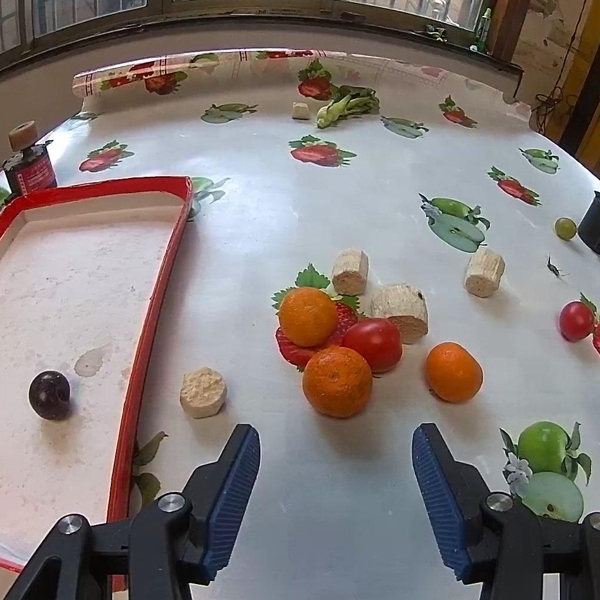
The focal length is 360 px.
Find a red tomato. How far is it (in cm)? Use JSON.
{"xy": [373, 343], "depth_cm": 20.0}
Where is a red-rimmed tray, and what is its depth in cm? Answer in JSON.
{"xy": [158, 281], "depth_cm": 19.7}
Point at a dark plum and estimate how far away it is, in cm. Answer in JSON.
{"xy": [49, 394], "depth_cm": 15.0}
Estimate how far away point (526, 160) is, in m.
0.51
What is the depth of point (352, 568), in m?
0.15
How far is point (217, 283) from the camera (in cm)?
24.1
